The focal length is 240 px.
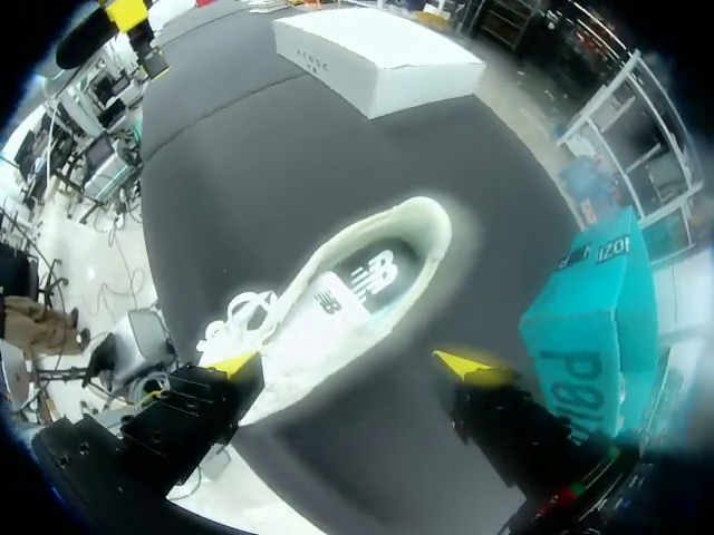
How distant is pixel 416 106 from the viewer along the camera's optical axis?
334 mm

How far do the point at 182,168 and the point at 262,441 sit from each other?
0.410 meters

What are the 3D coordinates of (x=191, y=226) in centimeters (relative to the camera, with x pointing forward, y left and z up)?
(26.3, 21.3, 5.8)

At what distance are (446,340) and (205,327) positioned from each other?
28.3cm

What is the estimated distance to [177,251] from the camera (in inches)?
10.00

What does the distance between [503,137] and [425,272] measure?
0.395 m

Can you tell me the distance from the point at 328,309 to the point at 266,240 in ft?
0.496

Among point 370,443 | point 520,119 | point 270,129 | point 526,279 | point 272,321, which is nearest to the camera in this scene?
point 272,321

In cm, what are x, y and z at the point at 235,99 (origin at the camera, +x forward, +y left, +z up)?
(32.5, 21.8, 32.6)

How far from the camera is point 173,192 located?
0.898ft

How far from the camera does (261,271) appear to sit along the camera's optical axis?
0.836 feet

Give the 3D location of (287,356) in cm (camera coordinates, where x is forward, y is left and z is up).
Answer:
(15.8, 4.5, -6.2)

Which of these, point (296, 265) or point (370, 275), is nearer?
point (370, 275)

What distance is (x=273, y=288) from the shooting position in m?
0.252

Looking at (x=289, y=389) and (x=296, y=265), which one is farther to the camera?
(x=296, y=265)

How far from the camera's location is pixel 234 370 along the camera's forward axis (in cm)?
7.7

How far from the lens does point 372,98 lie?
27.8 cm

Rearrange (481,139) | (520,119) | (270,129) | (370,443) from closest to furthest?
1. (370,443)
2. (270,129)
3. (481,139)
4. (520,119)

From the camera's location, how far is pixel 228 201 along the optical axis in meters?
0.273

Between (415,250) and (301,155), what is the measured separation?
0.211 metres

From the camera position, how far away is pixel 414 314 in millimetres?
255

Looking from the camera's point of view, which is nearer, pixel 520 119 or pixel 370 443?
pixel 370 443

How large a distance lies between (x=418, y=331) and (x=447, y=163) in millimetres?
246
